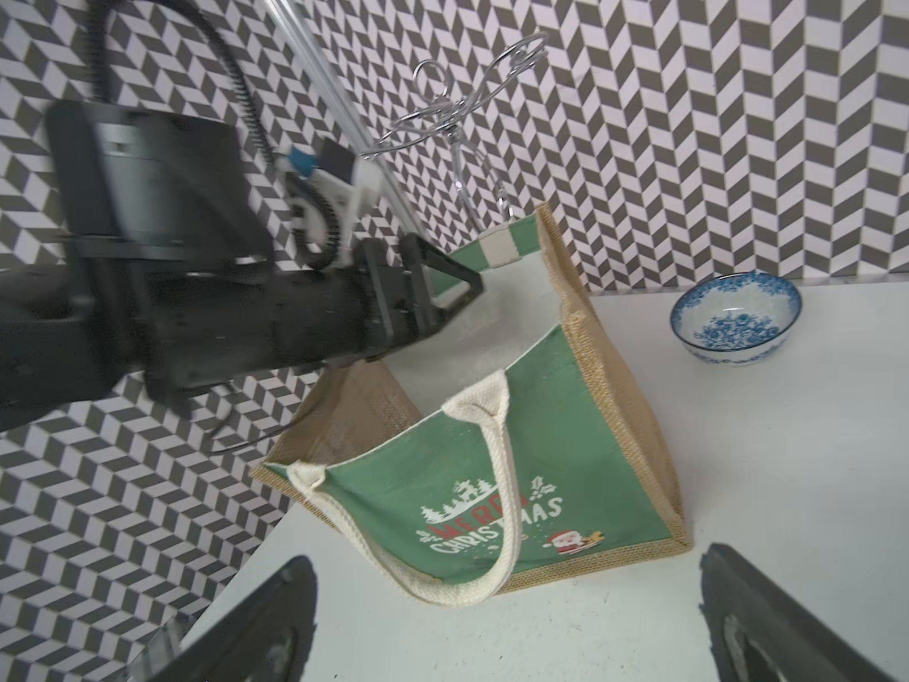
Question: how far left-right is the canvas bag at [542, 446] relative to the hand
Give it in millimeters. Just the number. Use signs: + is right.
Answer: +35

Question: how far do I still have to push forward to be even with the canvas bag
Give it in millimeters. Just the number.
Answer: 131

